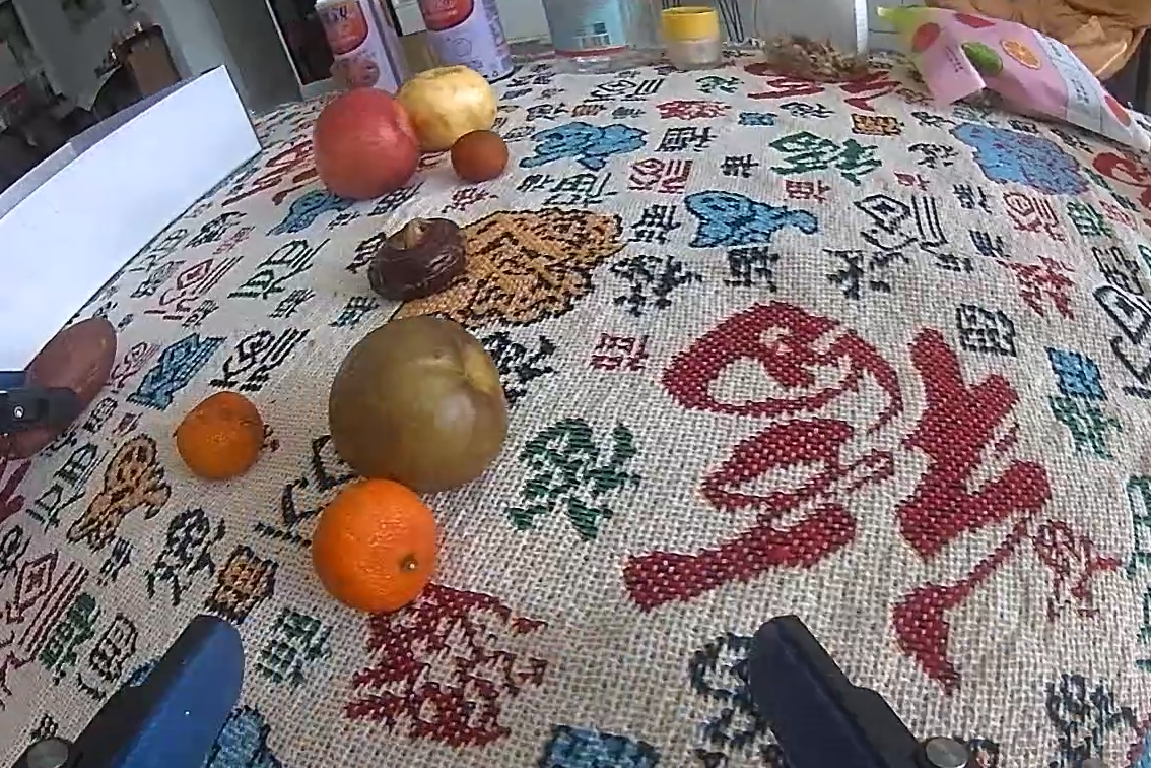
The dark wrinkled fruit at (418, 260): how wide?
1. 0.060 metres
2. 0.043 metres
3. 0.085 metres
2. 0.043 metres
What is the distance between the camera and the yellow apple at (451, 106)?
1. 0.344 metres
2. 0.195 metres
1. 0.344 metres
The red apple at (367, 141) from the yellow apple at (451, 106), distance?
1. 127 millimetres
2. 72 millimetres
2. 72 millimetres
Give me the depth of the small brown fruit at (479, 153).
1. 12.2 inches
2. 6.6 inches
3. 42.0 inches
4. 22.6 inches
1. 12.2 inches
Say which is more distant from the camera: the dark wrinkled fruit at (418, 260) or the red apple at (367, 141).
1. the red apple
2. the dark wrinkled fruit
1. the red apple
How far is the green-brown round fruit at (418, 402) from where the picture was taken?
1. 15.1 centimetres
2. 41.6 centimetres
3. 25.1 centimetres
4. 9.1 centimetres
1. 15.1 centimetres
